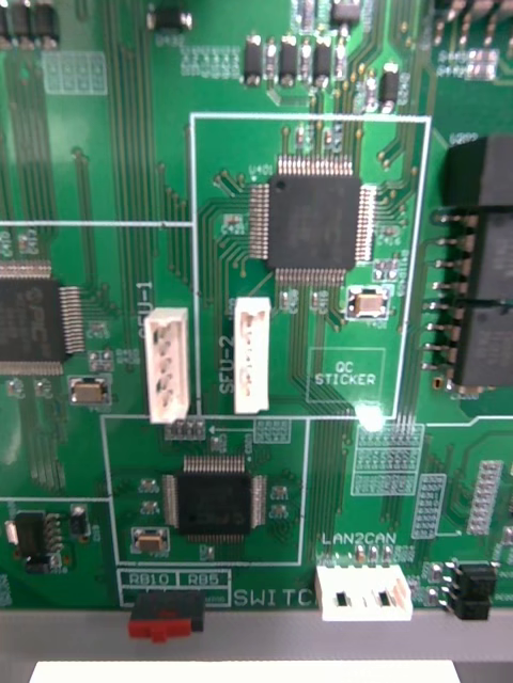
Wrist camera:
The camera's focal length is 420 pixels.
camera to the chip near (312, 222) distance pls
Answer in metres. Tell me briefly.
=> It's about 0.046 metres away.
I want to know how far pixel (30, 68) is from the camera. Answer in metres. Tell me briefly.
=> It's roughly 0.042 metres from the lens.
Can you tell how far pixel (486, 602) is from the camera (metres)? Tell me briefly.
=> It's roughly 0.060 metres from the lens.
